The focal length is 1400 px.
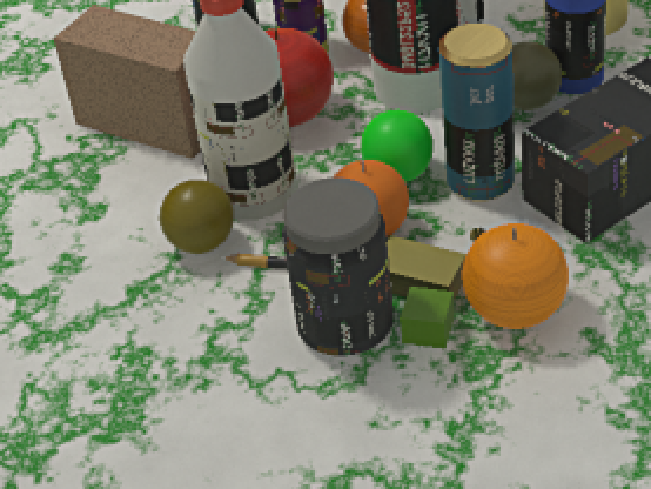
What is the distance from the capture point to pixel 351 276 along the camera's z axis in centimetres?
90.6

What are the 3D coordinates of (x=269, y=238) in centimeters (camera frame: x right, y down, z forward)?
(-4.2, -0.5, 105.8)

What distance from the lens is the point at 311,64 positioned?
111.0 cm

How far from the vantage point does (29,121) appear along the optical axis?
1.198 meters

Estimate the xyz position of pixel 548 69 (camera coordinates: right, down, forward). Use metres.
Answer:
(0.179, -0.140, 1.104)

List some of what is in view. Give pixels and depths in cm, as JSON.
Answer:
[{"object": "ball", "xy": [398, 142], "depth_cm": 105.0}, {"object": "bottle", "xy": [240, 104], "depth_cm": 100.2}]

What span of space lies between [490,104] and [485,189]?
0.261 ft

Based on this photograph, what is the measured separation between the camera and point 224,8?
969 millimetres

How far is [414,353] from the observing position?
95.7cm

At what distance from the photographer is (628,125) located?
100.6 centimetres

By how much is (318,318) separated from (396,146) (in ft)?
0.581

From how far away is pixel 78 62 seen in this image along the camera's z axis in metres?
1.131

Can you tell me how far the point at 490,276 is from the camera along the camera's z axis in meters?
0.925
